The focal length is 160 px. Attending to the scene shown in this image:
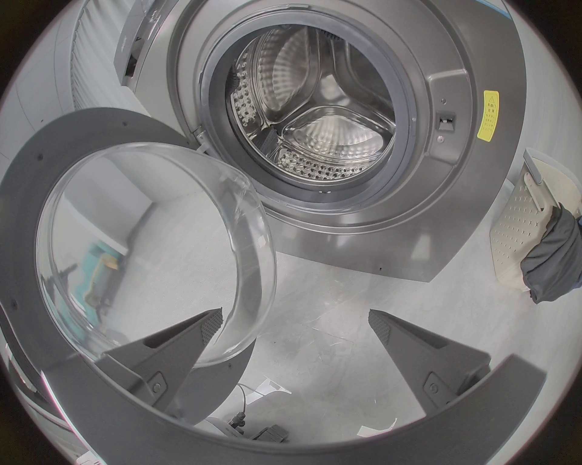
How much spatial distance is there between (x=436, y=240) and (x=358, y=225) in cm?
15.7

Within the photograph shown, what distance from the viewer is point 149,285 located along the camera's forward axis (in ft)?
3.485

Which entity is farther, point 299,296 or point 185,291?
point 185,291

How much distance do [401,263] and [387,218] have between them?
180 millimetres

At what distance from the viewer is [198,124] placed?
0.238 m

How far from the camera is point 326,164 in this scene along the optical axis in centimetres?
49.1

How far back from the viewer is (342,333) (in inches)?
16.47

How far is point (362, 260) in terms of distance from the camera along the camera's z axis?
419 millimetres

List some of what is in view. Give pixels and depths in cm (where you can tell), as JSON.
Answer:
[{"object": "basket", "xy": [515, 223]}, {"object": "bare drum", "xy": [316, 114], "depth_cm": 40.9}]

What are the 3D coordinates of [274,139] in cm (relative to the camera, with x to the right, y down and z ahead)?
(-5.7, -31.8, 48.9)

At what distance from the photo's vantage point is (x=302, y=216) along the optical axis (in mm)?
361

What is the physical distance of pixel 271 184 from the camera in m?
0.346

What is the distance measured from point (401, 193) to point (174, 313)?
45.69 inches

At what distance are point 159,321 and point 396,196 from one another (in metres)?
1.329

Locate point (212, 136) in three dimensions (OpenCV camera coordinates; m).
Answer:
(-0.146, -0.179, 0.248)

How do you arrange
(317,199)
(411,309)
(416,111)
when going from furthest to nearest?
(411,309), (317,199), (416,111)

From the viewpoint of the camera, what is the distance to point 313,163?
0.505 metres

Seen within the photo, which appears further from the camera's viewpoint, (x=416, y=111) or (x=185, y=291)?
(x=185, y=291)
